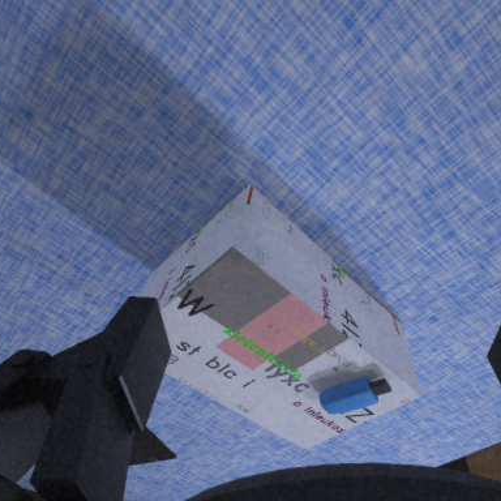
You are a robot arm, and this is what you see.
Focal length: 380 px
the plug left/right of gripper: right
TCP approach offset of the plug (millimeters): 14
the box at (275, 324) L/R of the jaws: left
